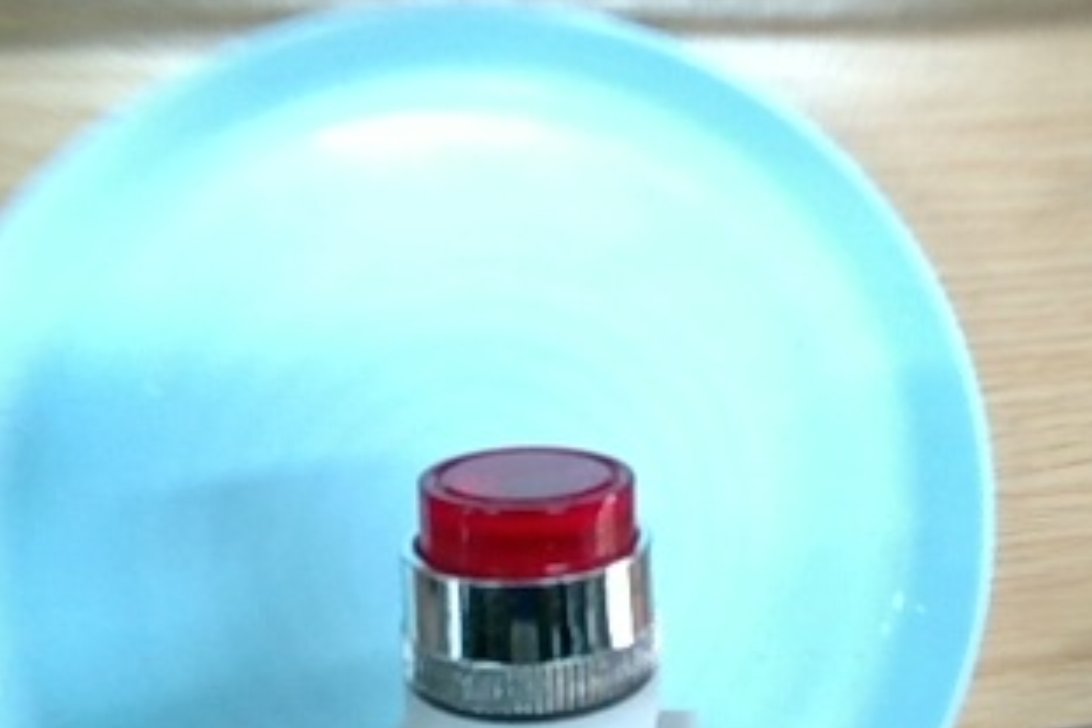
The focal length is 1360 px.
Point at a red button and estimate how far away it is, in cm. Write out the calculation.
Pixel: (537, 512)
Edge pixels: (421, 514), (635, 514)
Span in pixels = 635 - 421 = 214 px
Physical span: about 2.3 cm
Depth = focal length * physical span / span in pixels = 1360 * 2.3 / 214 = 14.6 cm
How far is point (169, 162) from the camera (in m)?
0.217
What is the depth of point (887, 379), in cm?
26.0
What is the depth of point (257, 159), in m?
0.226
